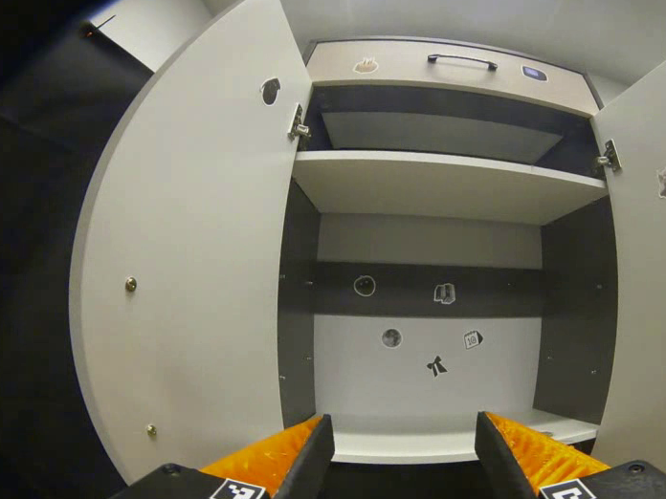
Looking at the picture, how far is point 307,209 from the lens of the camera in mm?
535

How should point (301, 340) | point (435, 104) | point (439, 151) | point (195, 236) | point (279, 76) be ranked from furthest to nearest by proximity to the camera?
point (439, 151)
point (301, 340)
point (435, 104)
point (279, 76)
point (195, 236)

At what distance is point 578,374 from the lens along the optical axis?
0.348 metres

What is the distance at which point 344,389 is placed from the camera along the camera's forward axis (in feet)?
1.907

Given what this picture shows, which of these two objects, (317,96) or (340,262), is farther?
(340,262)

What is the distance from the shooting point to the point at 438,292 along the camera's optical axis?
1.904ft

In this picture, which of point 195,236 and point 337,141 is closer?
point 195,236

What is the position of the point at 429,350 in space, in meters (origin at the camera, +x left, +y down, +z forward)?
(-0.189, 0.232, 0.563)

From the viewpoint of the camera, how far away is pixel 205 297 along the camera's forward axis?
219mm

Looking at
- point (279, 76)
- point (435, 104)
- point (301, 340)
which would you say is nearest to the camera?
point (279, 76)

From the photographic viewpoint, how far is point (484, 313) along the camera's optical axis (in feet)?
1.823

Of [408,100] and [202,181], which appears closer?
[202,181]

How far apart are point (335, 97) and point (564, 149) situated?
0.420m

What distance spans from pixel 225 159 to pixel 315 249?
398 mm

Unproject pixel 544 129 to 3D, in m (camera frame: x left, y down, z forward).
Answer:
(-0.351, -0.263, 0.411)

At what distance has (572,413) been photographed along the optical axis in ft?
1.088

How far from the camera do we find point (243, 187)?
27.0 cm

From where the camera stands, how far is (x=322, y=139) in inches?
20.77

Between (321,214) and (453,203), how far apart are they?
280 mm

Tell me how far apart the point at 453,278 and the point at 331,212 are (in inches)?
11.76

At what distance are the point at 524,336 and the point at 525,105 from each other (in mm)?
521

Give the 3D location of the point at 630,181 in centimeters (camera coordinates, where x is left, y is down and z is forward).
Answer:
(-37.2, -12.5, 25.1)

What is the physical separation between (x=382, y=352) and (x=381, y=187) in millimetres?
368
